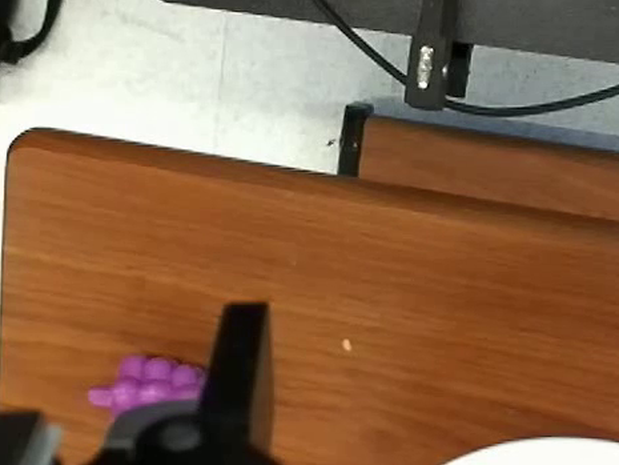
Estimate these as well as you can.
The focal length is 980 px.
Looking at this photo, what's the depth of the toy at (x=144, y=381)?
A) 289 mm B) 503 mm
=> B)
Which lies at a shorter distance from the camera: the spot at (x=613, y=185) or the spot at (x=123, y=332)?
A) the spot at (x=613, y=185) B) the spot at (x=123, y=332)
=> B)
What's nearer the camera in this picture, the spot at (x=23, y=35) or the spot at (x=342, y=229)?
A) the spot at (x=23, y=35) B) the spot at (x=342, y=229)
=> B)
The spot at (x=495, y=187) is how far from the camera?
A) 777 mm B) 1705 mm
=> A)
Which sits closer to the camera, the spot at (x=253, y=53) or the spot at (x=112, y=199), in this frame?
A) the spot at (x=112, y=199) B) the spot at (x=253, y=53)
=> A)
For the log: distance between the toy at (x=144, y=381) and the spot at (x=495, y=187)?
A) 377 mm B) 176 mm
=> A)
